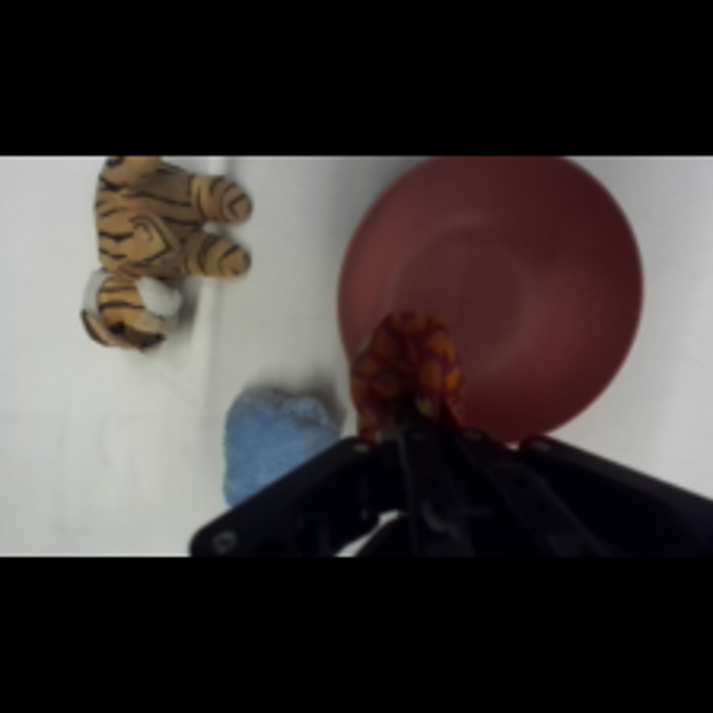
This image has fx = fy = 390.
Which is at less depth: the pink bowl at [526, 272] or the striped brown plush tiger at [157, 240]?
Of the pink bowl at [526, 272] and the striped brown plush tiger at [157, 240], the camera is closer to the striped brown plush tiger.

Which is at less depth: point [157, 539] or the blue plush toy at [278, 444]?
Of point [157, 539] and the blue plush toy at [278, 444], the camera is closer to the blue plush toy at [278, 444].

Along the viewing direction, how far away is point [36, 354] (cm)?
The distance between the lens and point [36, 354] is 30 centimetres.

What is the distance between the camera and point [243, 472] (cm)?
Point [243, 472] sits 25 centimetres from the camera.

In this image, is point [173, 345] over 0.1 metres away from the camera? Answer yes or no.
yes

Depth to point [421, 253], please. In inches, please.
Looking through the camera, point [421, 253] is about 11 inches away.

